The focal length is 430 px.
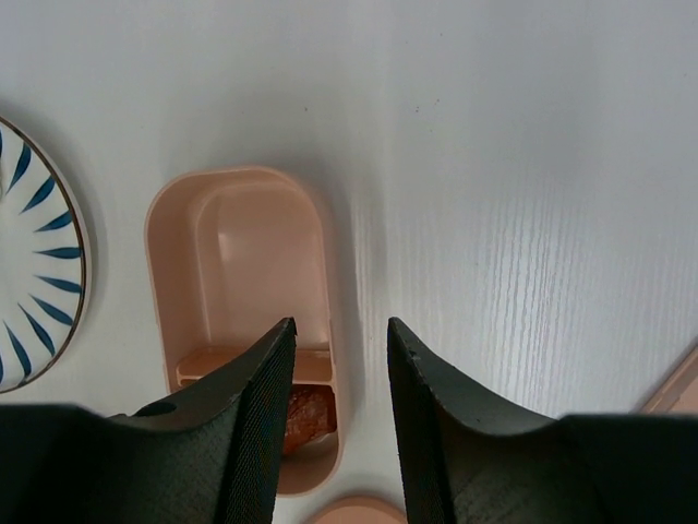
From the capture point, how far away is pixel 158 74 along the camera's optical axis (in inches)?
10.21

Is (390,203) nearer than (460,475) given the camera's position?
No

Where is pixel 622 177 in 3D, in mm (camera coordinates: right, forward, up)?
(147, 227, 47)

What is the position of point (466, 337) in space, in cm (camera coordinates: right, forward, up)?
(7.0, 25.6, -4.3)

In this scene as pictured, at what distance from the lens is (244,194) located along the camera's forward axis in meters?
0.259

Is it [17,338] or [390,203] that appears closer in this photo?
[390,203]

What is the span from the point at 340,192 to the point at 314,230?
0.028 meters

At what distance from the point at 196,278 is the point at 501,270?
0.605ft

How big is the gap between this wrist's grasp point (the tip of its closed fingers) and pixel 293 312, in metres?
0.123

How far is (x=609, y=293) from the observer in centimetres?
23.8

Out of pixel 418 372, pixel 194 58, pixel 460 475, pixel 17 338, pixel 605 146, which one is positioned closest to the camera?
pixel 460 475

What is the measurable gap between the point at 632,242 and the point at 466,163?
100mm

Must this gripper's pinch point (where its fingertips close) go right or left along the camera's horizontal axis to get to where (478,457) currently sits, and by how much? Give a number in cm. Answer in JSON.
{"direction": "right", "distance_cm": 1.9}

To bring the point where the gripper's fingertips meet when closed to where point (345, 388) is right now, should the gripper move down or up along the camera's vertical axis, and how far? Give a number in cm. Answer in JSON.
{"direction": "down", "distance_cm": 5.4}

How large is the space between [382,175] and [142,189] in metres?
0.155

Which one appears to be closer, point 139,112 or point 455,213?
point 455,213

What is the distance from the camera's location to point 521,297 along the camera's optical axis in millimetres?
246

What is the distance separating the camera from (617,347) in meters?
0.242

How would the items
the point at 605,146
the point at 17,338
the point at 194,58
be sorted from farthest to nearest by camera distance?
the point at 17,338 > the point at 194,58 > the point at 605,146

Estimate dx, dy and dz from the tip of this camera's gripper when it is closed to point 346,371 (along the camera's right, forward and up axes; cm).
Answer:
(0.2, 11.3, -4.5)

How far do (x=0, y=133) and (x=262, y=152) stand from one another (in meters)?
0.176

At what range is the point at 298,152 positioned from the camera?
253mm

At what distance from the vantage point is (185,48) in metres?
0.254

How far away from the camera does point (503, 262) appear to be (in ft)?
0.803

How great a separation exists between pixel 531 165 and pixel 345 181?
104mm

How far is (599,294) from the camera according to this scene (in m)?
0.239

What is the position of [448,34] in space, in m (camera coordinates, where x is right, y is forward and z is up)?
(0.054, 0.229, 0.125)
